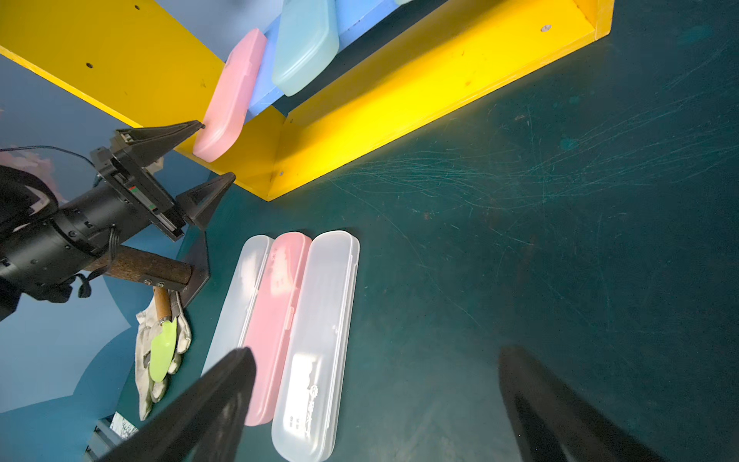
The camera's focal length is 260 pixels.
Depth check: which is nearer the camera, the point at (587,78) or the point at (596,295)? Answer in JSON.
Answer: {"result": "point at (596,295)"}
Quick one: the point at (134,176) nearer the lens than the point at (135,392)? Answer in JSON.
Answer: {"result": true}
What's the camera's distance to the point at (353,177), in centimetres? Answer in JSON.
Answer: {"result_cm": 39.0}
Farther one, the point at (83,167) or the point at (306,57)? Answer in JSON.
Answer: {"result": "point at (83,167)"}
How far is the point at (306,57) away from the point at (134,176), in centimetres? Answer in JSON.
Answer: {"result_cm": 21.4}
Determine the distance from the point at (596,295) to the point at (353,177). [centimetres] Answer in JSON.
Answer: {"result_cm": 29.7}
